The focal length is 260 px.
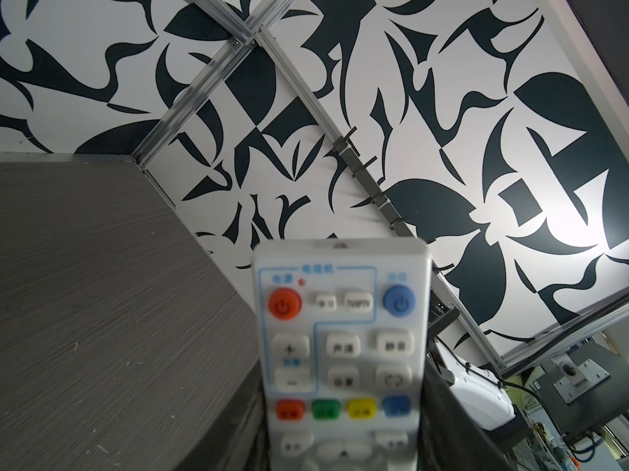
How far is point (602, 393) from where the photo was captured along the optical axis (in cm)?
53.1

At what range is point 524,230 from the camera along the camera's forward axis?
59.1 cm

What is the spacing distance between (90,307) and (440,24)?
832mm

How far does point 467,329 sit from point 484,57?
2.017 feet

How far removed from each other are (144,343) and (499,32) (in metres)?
0.90

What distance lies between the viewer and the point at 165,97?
0.66 m

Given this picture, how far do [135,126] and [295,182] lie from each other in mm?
398

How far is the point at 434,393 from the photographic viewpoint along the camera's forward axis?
0.07 m

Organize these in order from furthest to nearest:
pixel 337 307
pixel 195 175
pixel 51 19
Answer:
1. pixel 195 175
2. pixel 51 19
3. pixel 337 307

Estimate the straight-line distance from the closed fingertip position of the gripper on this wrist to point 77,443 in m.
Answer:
0.46

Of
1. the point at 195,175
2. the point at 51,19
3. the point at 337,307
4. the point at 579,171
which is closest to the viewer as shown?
the point at 337,307

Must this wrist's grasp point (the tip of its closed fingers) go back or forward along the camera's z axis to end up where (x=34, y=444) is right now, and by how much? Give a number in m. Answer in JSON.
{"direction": "forward", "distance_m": 0.257}

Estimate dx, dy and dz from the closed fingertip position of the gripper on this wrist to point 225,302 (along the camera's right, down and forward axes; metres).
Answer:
(-0.225, 0.108, 0.596)

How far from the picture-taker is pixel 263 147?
0.69 metres

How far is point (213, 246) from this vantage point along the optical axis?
0.80 metres

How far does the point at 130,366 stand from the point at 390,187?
601 mm

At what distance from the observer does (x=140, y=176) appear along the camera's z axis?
0.71 meters

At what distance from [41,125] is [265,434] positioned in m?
0.69

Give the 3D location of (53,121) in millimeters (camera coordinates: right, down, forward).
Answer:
(-477, -199, 532)

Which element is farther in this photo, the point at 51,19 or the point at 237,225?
the point at 237,225

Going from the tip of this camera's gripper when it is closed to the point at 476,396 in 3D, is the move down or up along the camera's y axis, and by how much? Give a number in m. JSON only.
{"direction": "down", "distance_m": 0.151}

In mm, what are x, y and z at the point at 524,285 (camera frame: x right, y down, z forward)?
(533, 118, 620)

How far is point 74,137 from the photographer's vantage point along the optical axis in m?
0.59

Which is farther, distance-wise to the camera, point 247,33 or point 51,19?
point 247,33

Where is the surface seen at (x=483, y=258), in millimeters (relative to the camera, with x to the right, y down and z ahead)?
(430, 54, 629)

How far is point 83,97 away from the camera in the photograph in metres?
0.53

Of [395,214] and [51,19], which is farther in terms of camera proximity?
[395,214]
